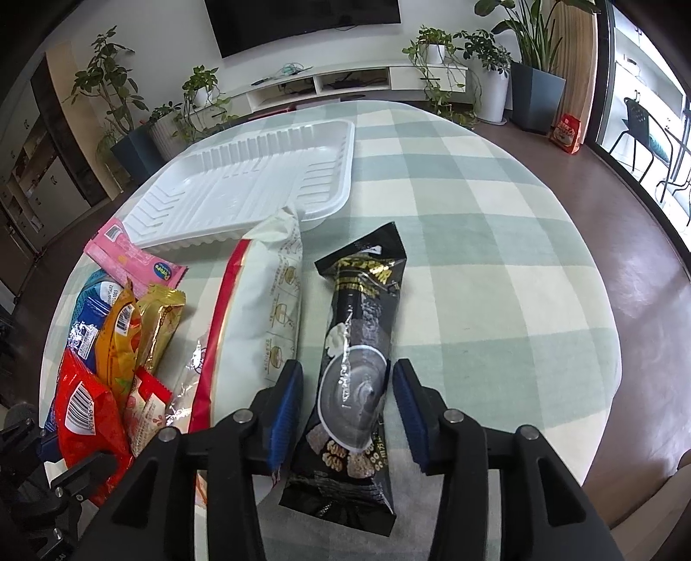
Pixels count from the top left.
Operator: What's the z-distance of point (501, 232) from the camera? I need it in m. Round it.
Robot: 0.16 m.
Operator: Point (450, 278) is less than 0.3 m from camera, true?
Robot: Yes.
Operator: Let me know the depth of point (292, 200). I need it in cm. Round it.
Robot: 21 cm.
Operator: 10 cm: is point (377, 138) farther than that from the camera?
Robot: Yes.
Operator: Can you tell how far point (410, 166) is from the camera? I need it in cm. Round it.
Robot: 23 cm.
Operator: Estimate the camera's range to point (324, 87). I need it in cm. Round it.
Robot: 145 cm.
